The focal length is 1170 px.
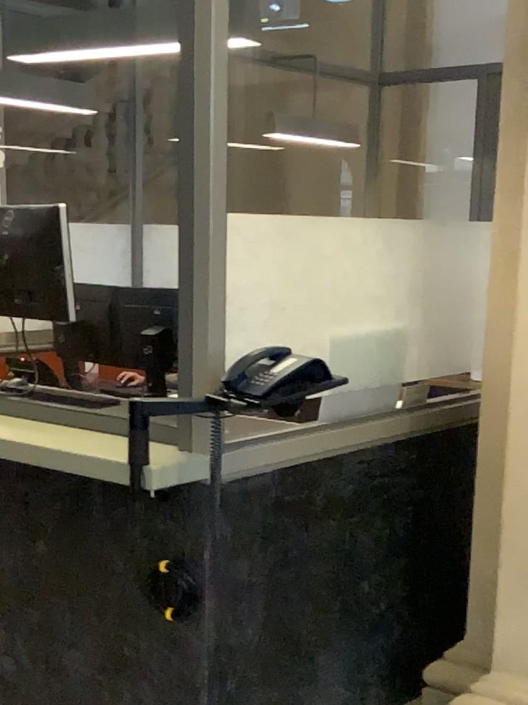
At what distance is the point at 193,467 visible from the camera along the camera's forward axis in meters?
2.89

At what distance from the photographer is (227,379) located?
2804 millimetres

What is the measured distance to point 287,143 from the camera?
373 centimetres

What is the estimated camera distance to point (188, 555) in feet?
9.76

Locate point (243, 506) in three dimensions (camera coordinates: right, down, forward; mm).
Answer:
(-55, 406, 3078)

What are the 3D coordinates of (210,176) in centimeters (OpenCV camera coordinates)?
(-13, -42, 288)

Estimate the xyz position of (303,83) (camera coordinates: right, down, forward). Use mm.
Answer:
(122, -834, 3758)

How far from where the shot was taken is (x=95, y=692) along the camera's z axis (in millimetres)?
3246

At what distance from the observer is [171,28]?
11.1ft

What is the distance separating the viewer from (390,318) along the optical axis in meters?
3.61

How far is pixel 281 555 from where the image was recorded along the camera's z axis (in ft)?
10.6

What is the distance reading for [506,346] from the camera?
3.27 meters
